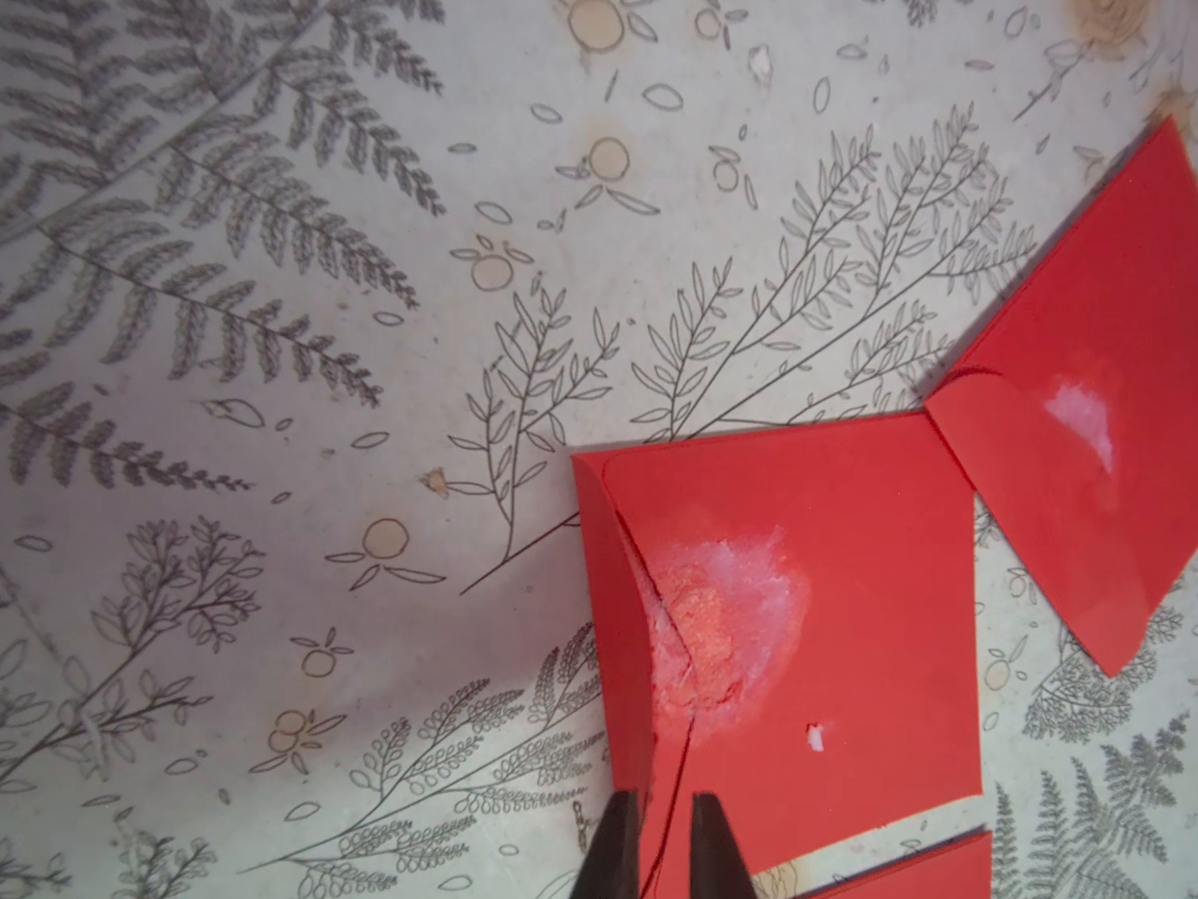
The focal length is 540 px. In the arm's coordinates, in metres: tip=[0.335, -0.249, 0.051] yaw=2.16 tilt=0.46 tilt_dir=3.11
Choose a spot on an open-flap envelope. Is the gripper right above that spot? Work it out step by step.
Open-flap envelope: at (782, 551)
Where the gripper would land: (640, 721)
Error right in the picture ≈ 0.037 m
Error up in the picture ≈ 0.035 m
Picture right, in the arm's axes = (cos(yaw), sin(yaw)) = (cos(2.16), sin(2.16)) = (-0.556, 0.831)
Picture up, in the arm's axes = (-sin(yaw), cos(yaw)) = (-0.831, -0.556)
Move = error right · picture right + error up · picture up = 0.037 · (-0.556, 0.831) + 0.035 · (-0.831, -0.556) = (-0.050, 0.011) m
Target = tip + move = (0.335, -0.249) + (-0.050, 0.011) = (0.285, -0.238) m
Distance to move = √((-0.050)² + 0.011²) = 0.051 m
Lined up (within 0.02 m)? 0.051 ≥ 0.02, so no
